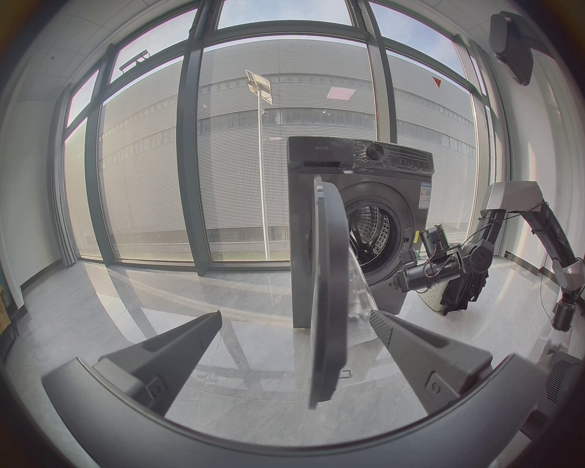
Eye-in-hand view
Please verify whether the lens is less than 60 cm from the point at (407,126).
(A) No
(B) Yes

(A)

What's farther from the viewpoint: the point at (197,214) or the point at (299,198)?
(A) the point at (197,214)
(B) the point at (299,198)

(A)

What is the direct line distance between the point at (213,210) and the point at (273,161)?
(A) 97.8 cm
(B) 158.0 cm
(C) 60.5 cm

(C)

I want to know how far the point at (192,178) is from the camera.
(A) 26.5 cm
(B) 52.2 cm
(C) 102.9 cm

(C)

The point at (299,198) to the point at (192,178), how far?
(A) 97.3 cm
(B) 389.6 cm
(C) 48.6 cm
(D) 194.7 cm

(A)

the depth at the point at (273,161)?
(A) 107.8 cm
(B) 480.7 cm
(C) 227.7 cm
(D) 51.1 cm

(A)

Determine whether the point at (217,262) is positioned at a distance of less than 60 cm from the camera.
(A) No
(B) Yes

(A)

